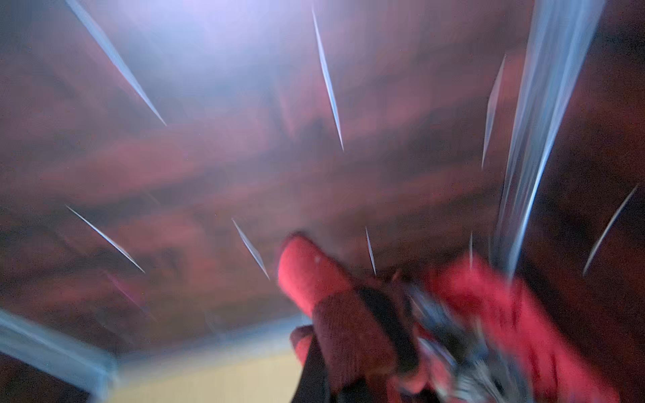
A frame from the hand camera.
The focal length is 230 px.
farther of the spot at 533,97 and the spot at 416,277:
the spot at 416,277
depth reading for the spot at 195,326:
58 cm
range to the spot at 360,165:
36 cm
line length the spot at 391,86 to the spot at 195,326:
68 cm
